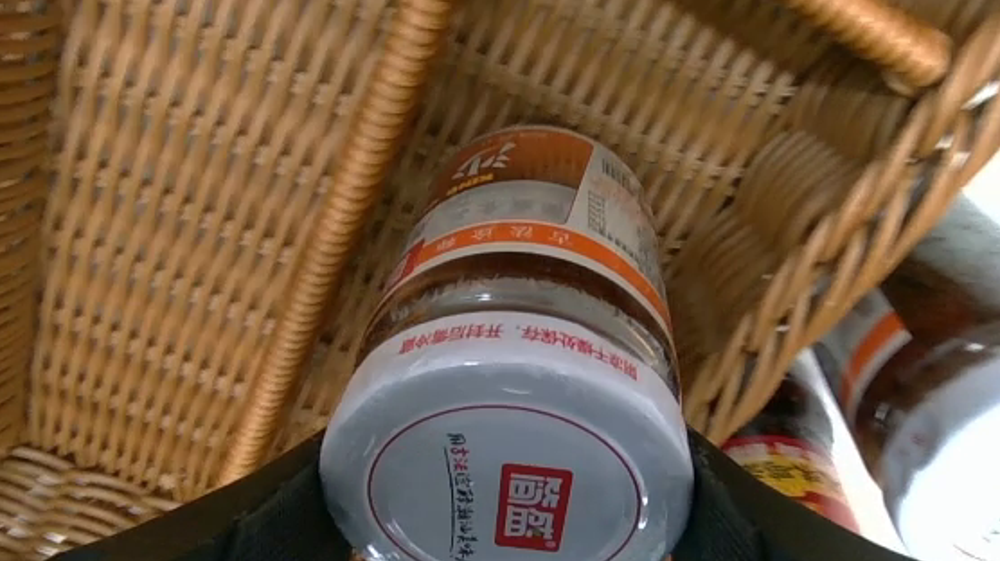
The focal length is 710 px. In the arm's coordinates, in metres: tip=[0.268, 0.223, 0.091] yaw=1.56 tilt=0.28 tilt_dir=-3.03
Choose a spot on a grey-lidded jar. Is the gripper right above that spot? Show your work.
Grey-lidded jar: pixel (508, 480)
Spot straight below the gripper: (513, 434)
Offset right in the image ≈ 0.002 m
Offset up in the image ≈ 0.020 m, after correcting for the viewing angle (in raw pixels, the point is below the landing spot)
Image right, in the arm's axes = (cos(yaw), sin(yaw)) = (cos(1.56), sin(1.56)) = (0.011, 1.000)
Image up, in the arm's axes = (-sin(yaw), cos(yaw)) = (-1.000, 0.011)
Move = offset right × image right + offset up × image up = 0.002 × (0.011, 1.000) + 0.020 × (-1.000, 0.011) = (-0.020, 0.002) m
Target = tip + move = (0.268, 0.223) + (-0.020, 0.002) = (0.248, 0.225) m
Distance to move = √((-0.020)² + 0.002²) = 0.02010 m
Lined up (within 0.02 m)? 0.02010 ≥ 0.02, so no
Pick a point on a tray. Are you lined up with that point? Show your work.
Tray: pixel (238, 184)
Spot straight below the gripper: (513, 434)
Offset right in the image ≈ -0.082 m
Offset up in the image ≈ 0.027 m
Image right, in the arm's axes = (cos(yaw), sin(yaw)) = (cos(1.56), sin(1.56)) = (0.011, 1.000)
Image up, in the arm's axes = (-sin(yaw), cos(yaw)) = (-1.000, 0.011)
Move = offset right × image right + offset up × image up = -0.082 × (0.011, 1.000) + 0.027 × (-1.000, 0.011) = (-0.028, -0.082) m
Target = tip + move = (0.268, 0.223) + (-0.028, -0.082) = (0.240, 0.141) m
Distance to move = √((-0.028)² + (-0.082)²) = 0.087 m
Lined up (within 0.02 m)? 0.087 ≥ 0.02, so no
